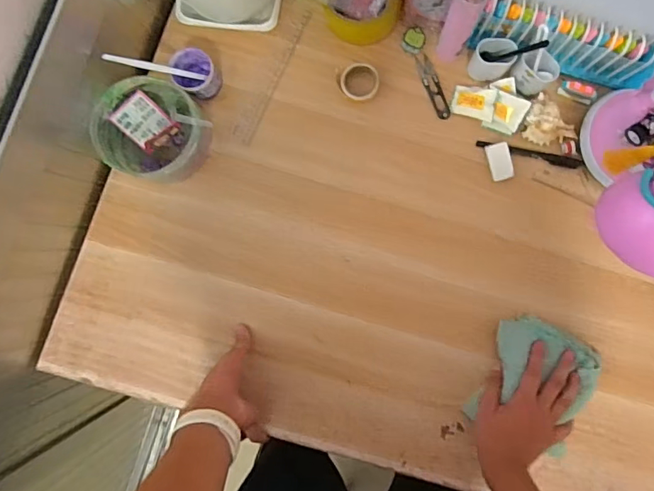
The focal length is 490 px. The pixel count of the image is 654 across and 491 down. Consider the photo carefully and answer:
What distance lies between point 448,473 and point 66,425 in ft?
1.756

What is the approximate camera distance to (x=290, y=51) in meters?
0.641

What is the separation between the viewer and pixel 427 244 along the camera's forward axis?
0.631m

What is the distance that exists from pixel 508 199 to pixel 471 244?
0.077 metres

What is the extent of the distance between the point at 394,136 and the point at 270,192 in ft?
0.578

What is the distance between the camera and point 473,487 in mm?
609

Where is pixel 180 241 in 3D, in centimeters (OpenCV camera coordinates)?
(-17.6, -0.9, 64.2)

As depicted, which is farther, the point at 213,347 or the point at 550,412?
the point at 213,347

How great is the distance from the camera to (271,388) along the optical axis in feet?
2.112

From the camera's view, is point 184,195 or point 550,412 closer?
point 550,412

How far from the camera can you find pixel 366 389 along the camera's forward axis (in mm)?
634

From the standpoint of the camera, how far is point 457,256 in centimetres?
63.2

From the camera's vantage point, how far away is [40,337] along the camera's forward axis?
0.658 metres

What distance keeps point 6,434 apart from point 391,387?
1.477 ft

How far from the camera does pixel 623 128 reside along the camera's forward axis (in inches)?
22.25

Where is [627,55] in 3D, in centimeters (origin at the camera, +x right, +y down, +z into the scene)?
(38.2, -24.0, 54.8)

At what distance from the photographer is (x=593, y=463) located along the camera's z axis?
61.0cm

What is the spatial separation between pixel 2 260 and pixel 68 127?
5.81 inches

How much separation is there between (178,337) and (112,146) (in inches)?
9.88

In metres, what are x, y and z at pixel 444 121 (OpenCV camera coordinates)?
(0.157, -0.165, 0.619)
